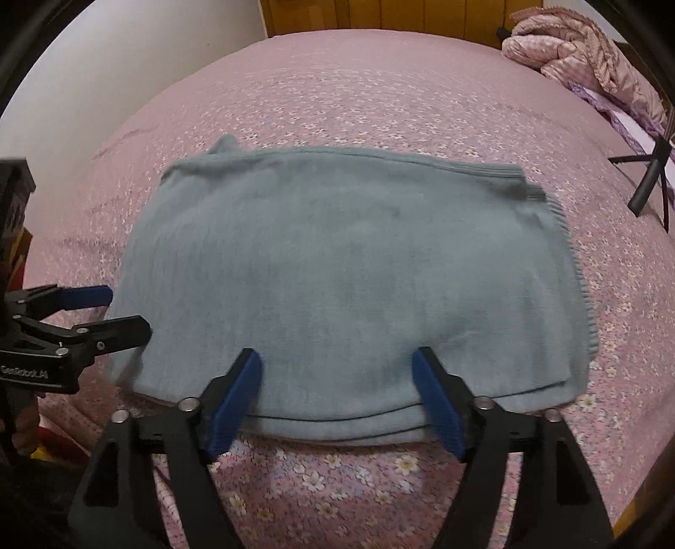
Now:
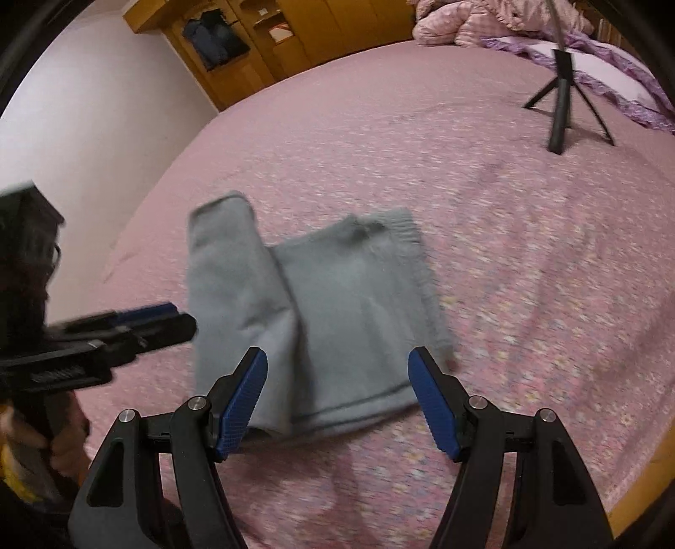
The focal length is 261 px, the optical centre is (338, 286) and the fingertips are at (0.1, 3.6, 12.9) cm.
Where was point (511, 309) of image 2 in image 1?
[614, 332]
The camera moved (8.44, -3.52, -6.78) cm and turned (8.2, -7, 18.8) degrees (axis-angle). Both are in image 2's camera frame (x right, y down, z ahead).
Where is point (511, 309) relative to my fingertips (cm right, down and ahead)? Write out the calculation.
Same point in image 1: (614, 332)
Lens distortion: too large to triangulate
Depth ≈ 13.7 cm
Right of the camera ≈ 10.9 cm
Down from the camera ≈ 1.4 cm
From the fingertips = (right, down, depth) − fingertips = (10.9, 1.4, 13.7) − (0.1, 3.6, 12.9) = (10.8, -2.2, 0.8) cm
Between the fingers? no
